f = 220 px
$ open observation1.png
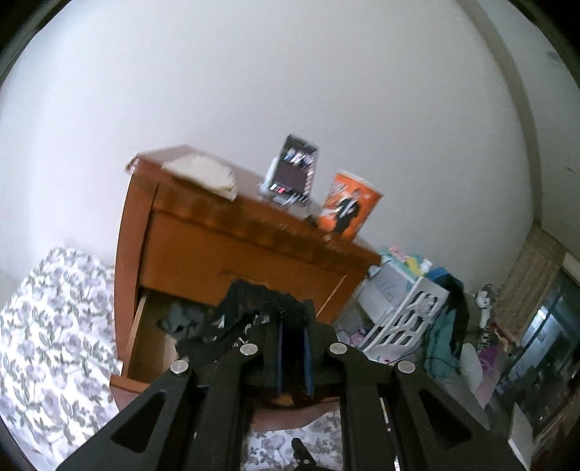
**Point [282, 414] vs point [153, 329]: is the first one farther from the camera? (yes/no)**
No

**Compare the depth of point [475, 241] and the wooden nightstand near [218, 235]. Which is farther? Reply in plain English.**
Of point [475, 241] and the wooden nightstand near [218, 235], the one sitting further away is point [475, 241].

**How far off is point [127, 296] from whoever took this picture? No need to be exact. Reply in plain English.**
In this image, the depth of point [127, 296] is roughly 33 centimeters.

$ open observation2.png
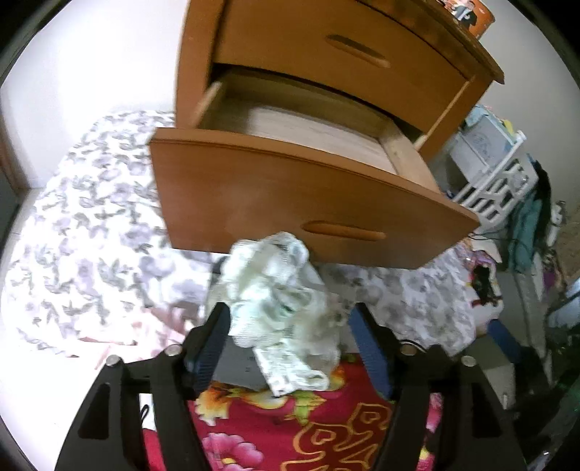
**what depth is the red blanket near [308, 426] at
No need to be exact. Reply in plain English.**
The depth of the red blanket near [308, 426] is 15 centimeters.

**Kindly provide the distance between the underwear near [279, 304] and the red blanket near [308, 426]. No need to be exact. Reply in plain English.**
The Euclidean distance from the underwear near [279, 304] to the red blanket near [308, 426] measures 12 centimeters.

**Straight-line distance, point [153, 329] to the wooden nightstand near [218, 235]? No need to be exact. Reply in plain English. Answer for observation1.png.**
The distance of point [153, 329] from the wooden nightstand near [218, 235] is about 25 centimeters.

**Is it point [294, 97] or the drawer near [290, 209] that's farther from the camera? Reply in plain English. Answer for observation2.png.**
Of point [294, 97] and the drawer near [290, 209], the one sitting further away is point [294, 97].

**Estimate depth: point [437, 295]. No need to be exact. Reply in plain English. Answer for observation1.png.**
Point [437, 295] lies at roughly 86 centimeters from the camera.

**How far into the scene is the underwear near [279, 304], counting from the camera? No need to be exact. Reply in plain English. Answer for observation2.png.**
The range from the camera to the underwear near [279, 304] is 20 centimeters.

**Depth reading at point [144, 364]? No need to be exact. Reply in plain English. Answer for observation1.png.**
The range from the camera to point [144, 364] is 29 centimeters.

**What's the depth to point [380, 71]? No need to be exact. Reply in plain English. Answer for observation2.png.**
Point [380, 71] is at a depth of 22 centimeters.

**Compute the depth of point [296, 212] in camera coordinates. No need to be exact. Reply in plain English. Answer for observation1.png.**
The photo places point [296, 212] at a depth of 36 centimeters.

